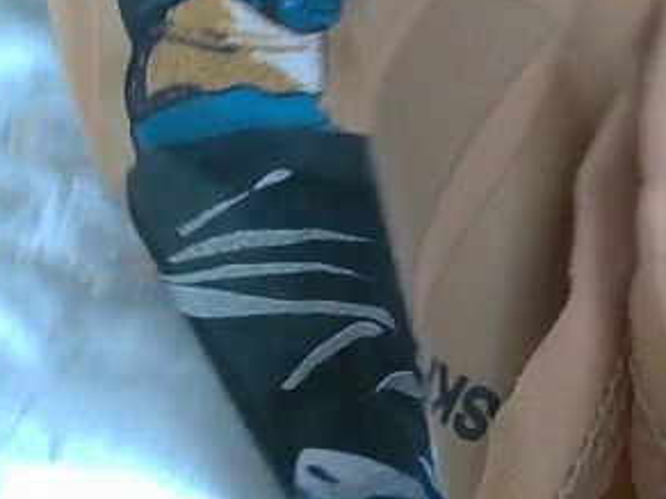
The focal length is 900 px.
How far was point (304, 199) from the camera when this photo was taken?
184 millimetres

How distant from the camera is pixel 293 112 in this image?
181mm

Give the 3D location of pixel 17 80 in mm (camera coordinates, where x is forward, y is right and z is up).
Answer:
(204, -67, 36)

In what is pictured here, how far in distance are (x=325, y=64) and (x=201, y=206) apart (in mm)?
40

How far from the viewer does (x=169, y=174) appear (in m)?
0.194

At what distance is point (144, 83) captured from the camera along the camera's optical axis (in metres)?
0.192

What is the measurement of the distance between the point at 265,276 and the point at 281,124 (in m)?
0.032

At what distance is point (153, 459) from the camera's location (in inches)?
8.92

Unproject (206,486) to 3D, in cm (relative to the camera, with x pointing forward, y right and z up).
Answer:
(22.9, -3.1, -5.9)

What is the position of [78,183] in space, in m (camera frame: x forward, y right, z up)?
(0.210, -0.056, 0.015)

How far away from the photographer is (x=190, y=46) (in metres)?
0.186

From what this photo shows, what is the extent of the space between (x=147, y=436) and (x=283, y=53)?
0.102 meters

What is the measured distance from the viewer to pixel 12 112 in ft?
0.673

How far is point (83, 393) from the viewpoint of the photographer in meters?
0.221

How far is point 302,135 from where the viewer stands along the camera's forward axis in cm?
18.2

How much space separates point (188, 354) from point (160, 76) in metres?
0.068
